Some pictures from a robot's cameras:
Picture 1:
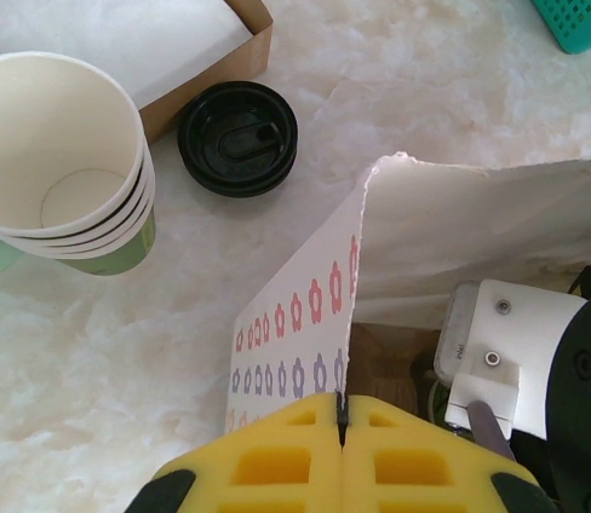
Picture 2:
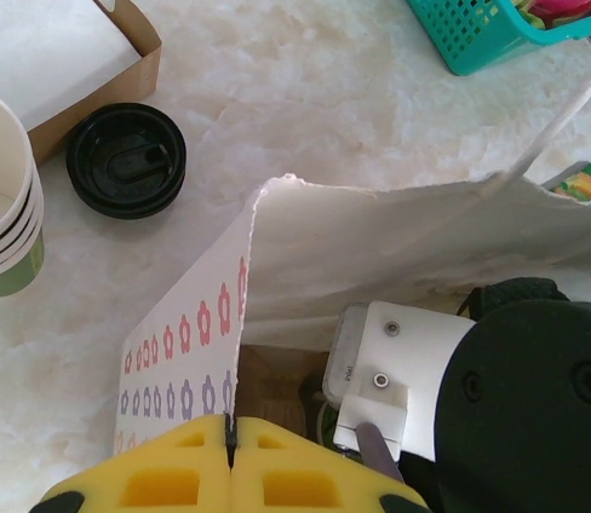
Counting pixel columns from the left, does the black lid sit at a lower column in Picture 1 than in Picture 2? no
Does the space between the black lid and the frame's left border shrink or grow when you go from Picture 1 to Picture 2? shrink
